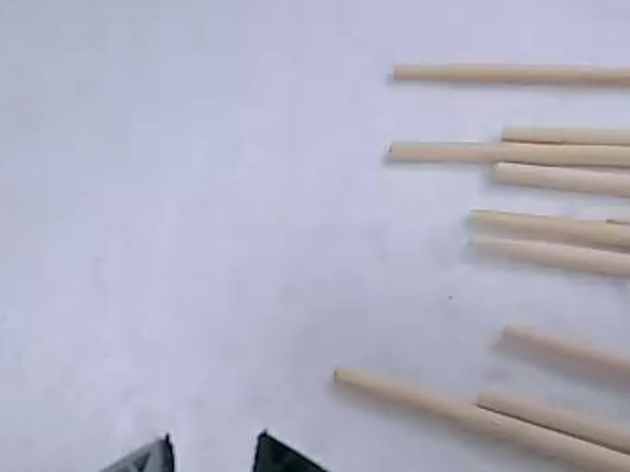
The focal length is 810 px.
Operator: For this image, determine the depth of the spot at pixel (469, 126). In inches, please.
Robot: 10.8
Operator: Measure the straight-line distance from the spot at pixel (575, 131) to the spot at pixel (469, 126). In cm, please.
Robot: 3.2
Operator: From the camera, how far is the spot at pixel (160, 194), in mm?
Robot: 281
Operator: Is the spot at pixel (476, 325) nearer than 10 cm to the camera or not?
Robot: No
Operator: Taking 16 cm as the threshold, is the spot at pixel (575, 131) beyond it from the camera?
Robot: Yes
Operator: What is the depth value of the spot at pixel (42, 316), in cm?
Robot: 25.7
